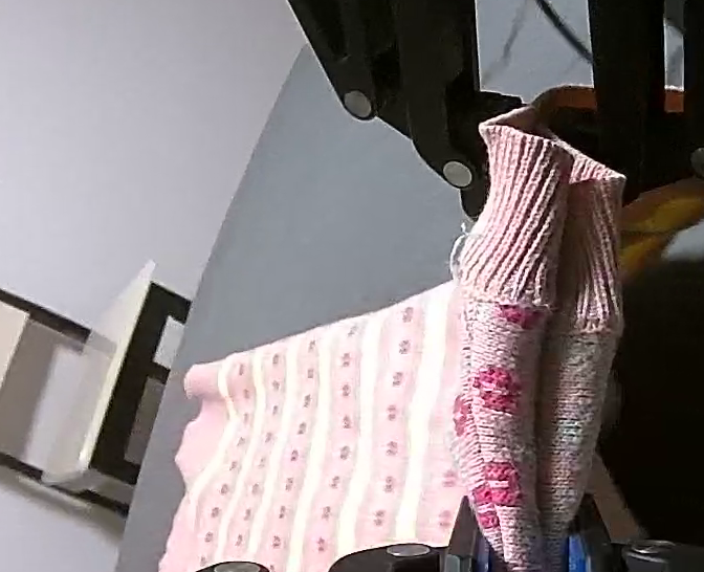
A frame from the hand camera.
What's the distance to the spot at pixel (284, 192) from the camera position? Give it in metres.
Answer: 0.9 m.
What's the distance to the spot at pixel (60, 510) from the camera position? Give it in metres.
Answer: 1.7 m.
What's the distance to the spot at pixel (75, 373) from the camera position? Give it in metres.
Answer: 1.8 m.
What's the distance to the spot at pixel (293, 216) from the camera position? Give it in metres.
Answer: 0.8 m.
